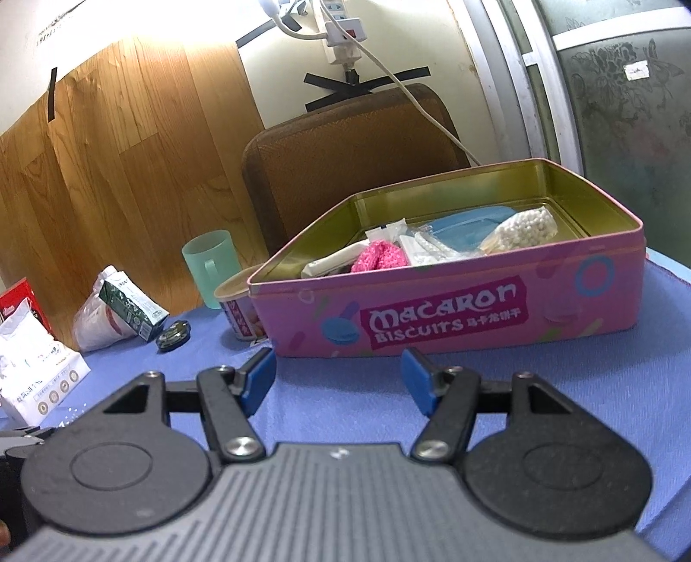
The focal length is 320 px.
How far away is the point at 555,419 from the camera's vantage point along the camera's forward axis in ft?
0.186

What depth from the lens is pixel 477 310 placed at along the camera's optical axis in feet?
0.606

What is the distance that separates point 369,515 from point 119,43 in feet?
2.357

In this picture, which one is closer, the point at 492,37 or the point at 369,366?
the point at 369,366

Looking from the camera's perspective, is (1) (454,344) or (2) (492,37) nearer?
(1) (454,344)

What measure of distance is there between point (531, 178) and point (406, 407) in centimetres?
38.0

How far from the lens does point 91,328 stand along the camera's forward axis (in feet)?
1.479

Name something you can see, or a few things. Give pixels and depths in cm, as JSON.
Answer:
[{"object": "blue case", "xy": [469, 227], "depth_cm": 31.9}, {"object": "pink macaron biscuit tin", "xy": [453, 319], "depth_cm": 19.4}]

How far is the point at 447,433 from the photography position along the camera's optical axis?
6.1 centimetres

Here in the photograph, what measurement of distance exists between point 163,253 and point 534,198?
0.625 metres

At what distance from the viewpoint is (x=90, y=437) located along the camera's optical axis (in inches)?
1.90

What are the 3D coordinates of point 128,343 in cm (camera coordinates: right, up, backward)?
(-33.9, -10.8, -44.4)

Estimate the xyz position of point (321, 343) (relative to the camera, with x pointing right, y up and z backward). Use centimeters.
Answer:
(-1.0, -4.9, -24.4)

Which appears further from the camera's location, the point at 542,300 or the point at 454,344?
the point at 454,344

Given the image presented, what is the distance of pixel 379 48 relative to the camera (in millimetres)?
462

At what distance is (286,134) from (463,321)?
414 mm

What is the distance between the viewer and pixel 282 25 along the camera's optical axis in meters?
0.373

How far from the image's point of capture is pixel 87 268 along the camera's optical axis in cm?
52.5
